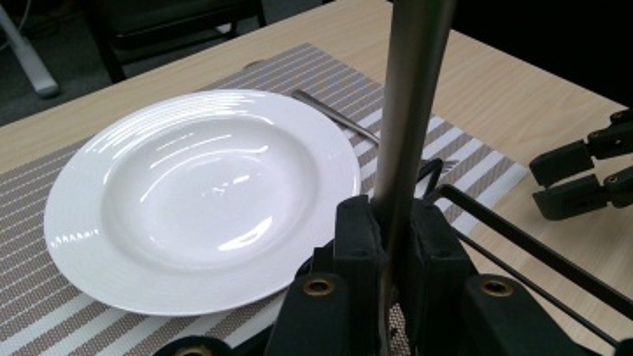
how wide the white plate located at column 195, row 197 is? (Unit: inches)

8.1 inches

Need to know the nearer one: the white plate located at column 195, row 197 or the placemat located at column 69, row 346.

the placemat

